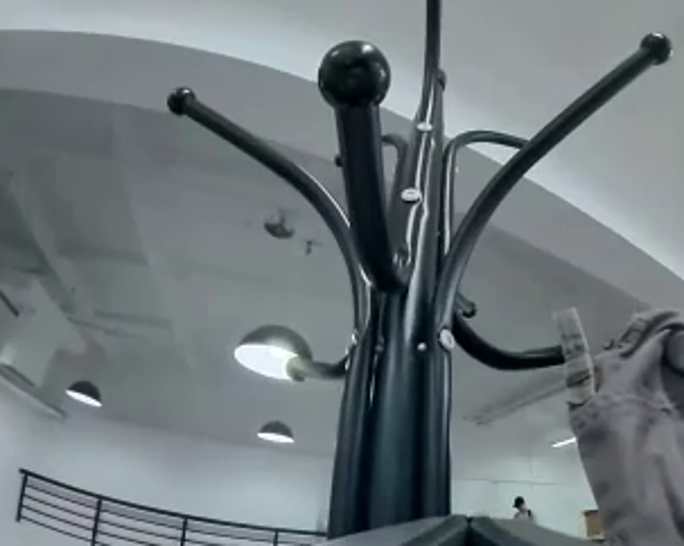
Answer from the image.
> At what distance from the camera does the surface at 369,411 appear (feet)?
0.5 ft
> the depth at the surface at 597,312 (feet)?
8.7 ft
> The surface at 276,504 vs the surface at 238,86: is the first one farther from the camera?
Yes
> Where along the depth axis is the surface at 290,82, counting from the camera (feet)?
2.9 ft
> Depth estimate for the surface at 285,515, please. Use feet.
14.9 ft
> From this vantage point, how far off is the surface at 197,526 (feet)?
14.3 ft
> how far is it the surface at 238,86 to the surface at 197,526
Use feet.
18.8 ft
